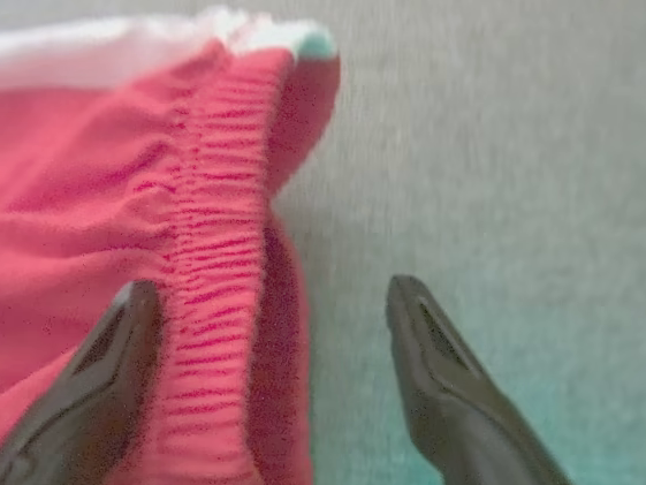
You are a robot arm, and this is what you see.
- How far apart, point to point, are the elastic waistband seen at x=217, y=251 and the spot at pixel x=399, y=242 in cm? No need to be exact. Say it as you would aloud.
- Six centimetres.
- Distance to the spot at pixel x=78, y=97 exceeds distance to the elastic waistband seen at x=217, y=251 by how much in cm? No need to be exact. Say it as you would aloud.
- Four centimetres.
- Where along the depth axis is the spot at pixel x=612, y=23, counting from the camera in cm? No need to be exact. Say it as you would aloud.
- Nineteen centimetres.
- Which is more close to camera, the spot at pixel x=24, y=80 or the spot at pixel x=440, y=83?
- The spot at pixel x=24, y=80.
